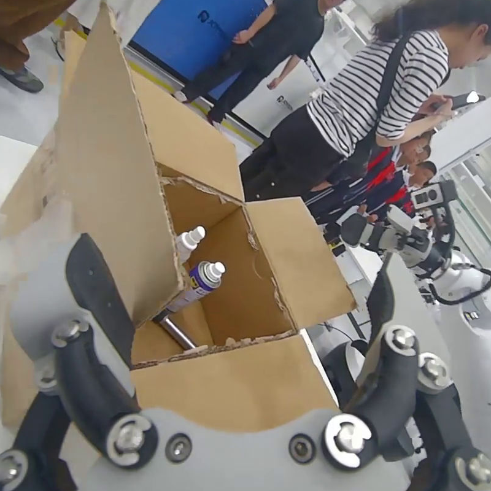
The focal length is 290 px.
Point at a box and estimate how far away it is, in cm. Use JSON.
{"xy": [183, 170], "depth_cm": 39.4}
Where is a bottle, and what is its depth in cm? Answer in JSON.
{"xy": [186, 242], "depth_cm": 38.9}
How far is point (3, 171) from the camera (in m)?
0.375
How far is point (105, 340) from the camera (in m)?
0.083
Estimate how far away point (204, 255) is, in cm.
54.5
